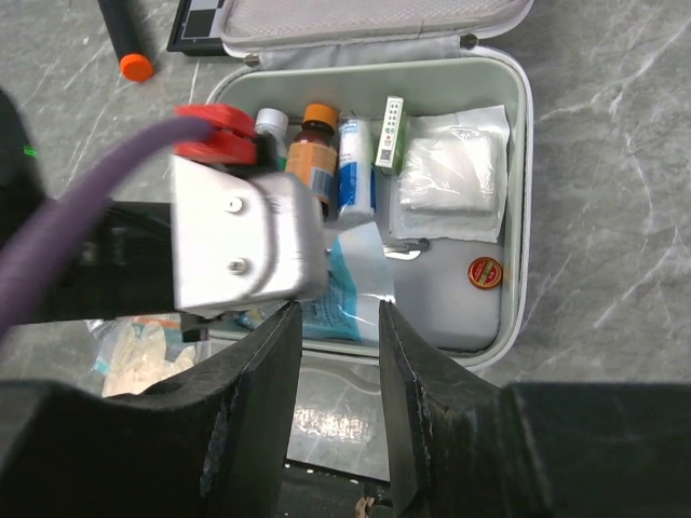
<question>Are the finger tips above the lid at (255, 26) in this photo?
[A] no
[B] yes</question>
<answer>A</answer>
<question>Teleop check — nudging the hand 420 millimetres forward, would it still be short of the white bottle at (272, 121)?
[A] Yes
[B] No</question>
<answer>B</answer>
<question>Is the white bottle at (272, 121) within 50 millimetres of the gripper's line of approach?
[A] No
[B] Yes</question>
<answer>A</answer>
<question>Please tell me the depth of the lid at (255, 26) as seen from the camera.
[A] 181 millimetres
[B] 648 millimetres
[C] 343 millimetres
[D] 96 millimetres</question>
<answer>C</answer>
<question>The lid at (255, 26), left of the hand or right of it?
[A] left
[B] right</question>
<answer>A</answer>
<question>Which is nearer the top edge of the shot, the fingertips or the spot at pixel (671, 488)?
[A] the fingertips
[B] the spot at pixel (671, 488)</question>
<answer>A</answer>
